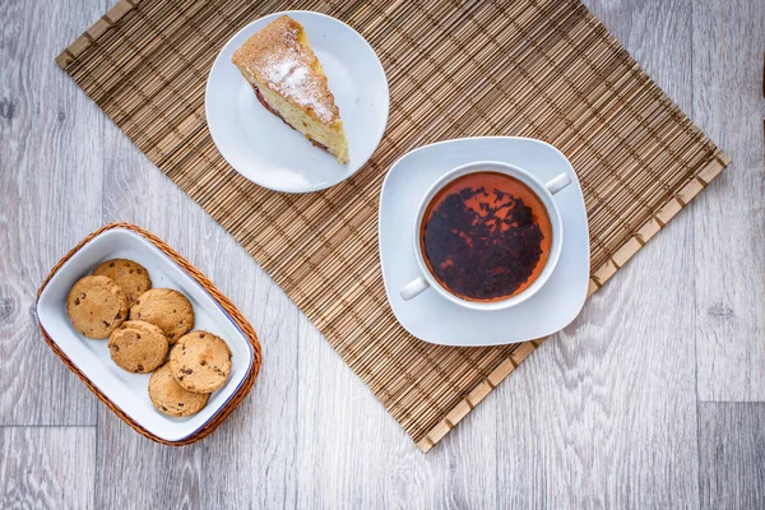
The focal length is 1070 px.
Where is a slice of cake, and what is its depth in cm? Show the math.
Pixel: (292, 83)
Endpoints: (258, 32), (346, 162)
Size in the image = √((346 - 258)² + (162 - 32)²) = 157 px
True size ≈ 12.3 cm
Distance from the camera = focal length · true size / size in the image = 1070 · 12.3 / 157 = 83.8 cm
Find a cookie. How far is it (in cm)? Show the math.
Pixel: (165, 311)
Endpoints: (135, 300), (193, 324)
Size in the image = √((193 - 135)² + (324 - 300)²) = 63 px
True size ≈ 5.1 cm
Distance from the camera = focal length · true size / size in the image = 1070 · 5.1 / 63 = 86.6 cm
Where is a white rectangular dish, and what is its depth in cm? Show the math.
Pixel: (123, 380)
Endpoints: (66, 258), (230, 411)
Size in the image = √((230 - 66)² + (411 - 258)²) = 224 px
True size ≈ 18.0 cm
Distance from the camera = focal length · true size / size in the image = 1070 · 18.0 / 224 = 86.0 cm
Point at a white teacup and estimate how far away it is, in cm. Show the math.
Pixel: (538, 191)
Endpoints: (404, 298), (569, 176)
Size in the image = √((569 - 404)² + (298 - 176)²) = 205 px
True size ≈ 15.0 cm
Distance from the camera = focal length · true size / size in the image = 1070 · 15.0 / 205 = 78.3 cm
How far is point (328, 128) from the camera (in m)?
0.837
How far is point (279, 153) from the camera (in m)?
0.865
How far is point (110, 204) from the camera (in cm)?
90.7
